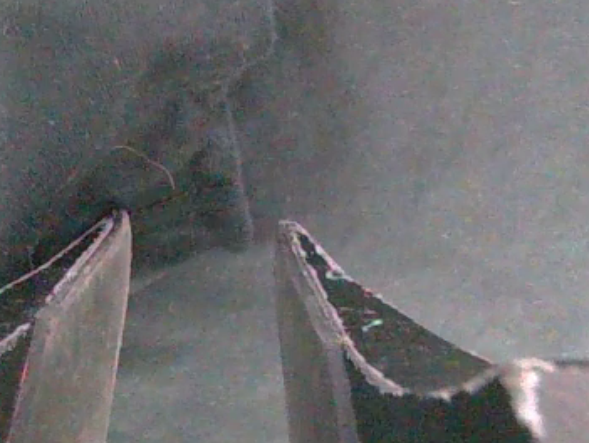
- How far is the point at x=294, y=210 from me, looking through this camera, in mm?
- roughly 167 millimeters
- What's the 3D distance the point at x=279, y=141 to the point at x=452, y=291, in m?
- roughly 0.080 meters
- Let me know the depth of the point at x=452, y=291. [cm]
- roughly 20.5 centimeters
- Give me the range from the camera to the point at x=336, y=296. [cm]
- roughly 10.1 centimeters
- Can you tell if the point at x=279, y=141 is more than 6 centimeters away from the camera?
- yes
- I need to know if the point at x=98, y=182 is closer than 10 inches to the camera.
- yes
